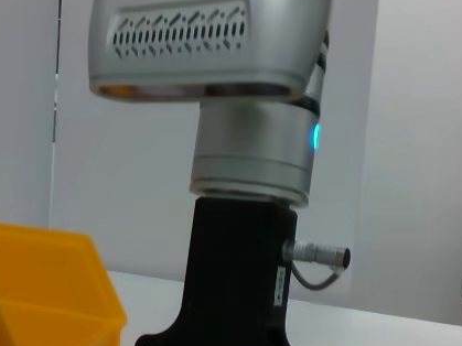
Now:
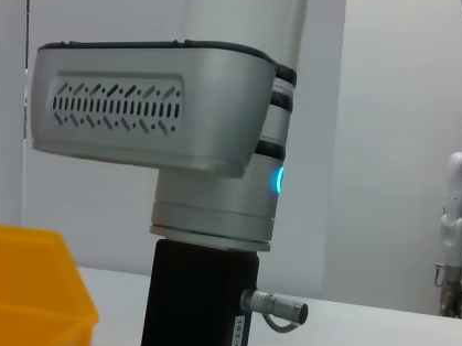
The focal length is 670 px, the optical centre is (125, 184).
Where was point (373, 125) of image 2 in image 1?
[401, 133]
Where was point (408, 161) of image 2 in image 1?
[437, 171]
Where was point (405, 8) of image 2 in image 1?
[436, 16]
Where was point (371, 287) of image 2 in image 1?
[397, 297]
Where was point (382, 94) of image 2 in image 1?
[411, 102]
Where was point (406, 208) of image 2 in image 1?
[434, 219]
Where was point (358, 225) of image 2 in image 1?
[385, 234]
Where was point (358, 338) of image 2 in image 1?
out of view
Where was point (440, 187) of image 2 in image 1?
out of view
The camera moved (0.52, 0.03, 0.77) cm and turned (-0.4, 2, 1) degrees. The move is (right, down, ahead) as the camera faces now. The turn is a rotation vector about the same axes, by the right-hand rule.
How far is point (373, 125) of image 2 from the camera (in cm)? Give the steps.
Same point in image 1: (401, 133)
Lens distortion: small
Without the rotation = (401, 133) rotated by (0.4, -2, -1) degrees = (373, 124)
Parallax in y = 124 − 125 = -1 px, too small to triangulate
Depth ≈ 229.6 cm
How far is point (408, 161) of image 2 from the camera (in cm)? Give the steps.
Same point in image 1: (437, 171)
Lens distortion: small
Without the rotation = (437, 171) rotated by (0.4, -2, -1) degrees = (409, 161)
Parallax in x = 409 − 408 = 1 px, too small to triangulate
Depth ≈ 227.7 cm
